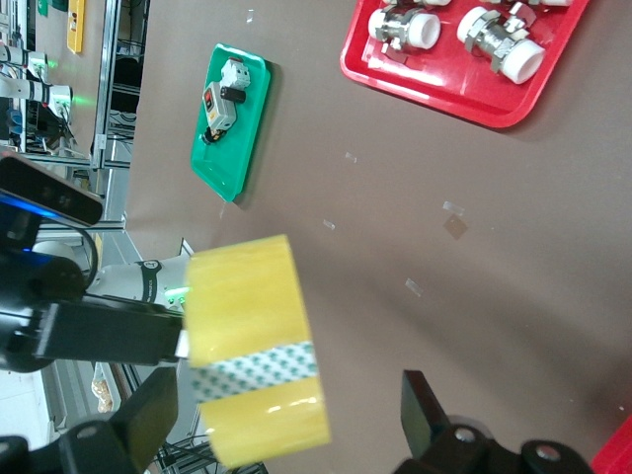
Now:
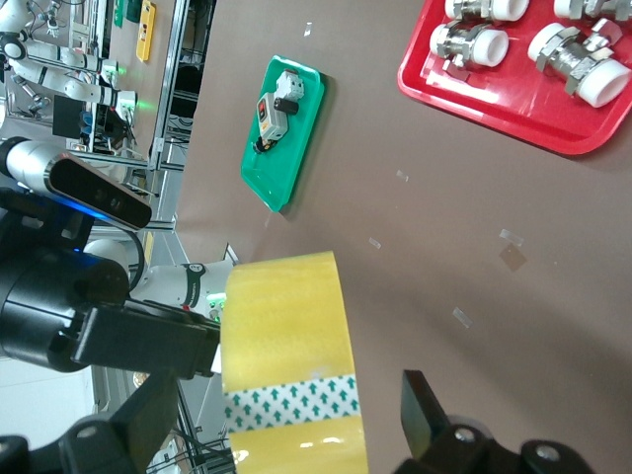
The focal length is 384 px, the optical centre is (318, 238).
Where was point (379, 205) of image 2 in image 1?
[331, 188]
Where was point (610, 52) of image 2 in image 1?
[526, 33]
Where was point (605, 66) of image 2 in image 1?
[523, 46]
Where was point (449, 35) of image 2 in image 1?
[386, 19]
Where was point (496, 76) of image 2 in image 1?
[431, 58]
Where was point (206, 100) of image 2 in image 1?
[149, 93]
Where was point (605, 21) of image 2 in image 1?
[520, 4]
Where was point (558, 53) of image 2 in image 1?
[483, 35]
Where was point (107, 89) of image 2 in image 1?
[36, 84]
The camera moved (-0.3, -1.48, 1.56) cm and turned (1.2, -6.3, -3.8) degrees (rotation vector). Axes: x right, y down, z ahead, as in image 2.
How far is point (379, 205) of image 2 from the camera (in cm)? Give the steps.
Match in image 1: (331, 188)
Lens distortion: small
Corrected for the turn = (331, 188) rotated by (-1.2, 6.3, 3.8) degrees = (377, 198)
Disparity in y = 198 − 205 = -7 px, too small to triangulate
Depth by eye ≈ 67.5 cm
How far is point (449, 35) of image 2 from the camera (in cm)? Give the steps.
Match in image 1: (386, 19)
Lens distortion: small
Corrected for the turn = (386, 19) rotated by (-1.2, 6.3, 3.8) degrees = (444, 30)
Disparity in x = 444 − 449 = -5 px, too small to triangulate
Depth by eye ≈ 50.8 cm
